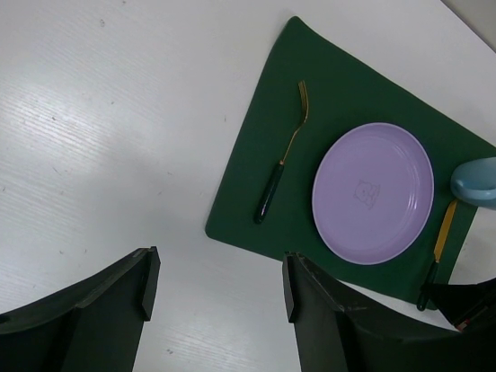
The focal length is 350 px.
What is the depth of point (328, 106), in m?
0.48
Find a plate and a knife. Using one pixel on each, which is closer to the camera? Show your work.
Plate: at (373, 189), depth ≈ 51.4 cm
Knife: at (423, 298), depth ≈ 57.3 cm
Comparison: 51.4 < 57.3
Answer: plate
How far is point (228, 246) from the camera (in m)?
0.47
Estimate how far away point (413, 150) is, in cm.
50.3
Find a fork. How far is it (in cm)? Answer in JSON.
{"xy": [270, 190], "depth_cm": 46.5}
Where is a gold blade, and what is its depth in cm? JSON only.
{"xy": [449, 215], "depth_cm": 57.9}
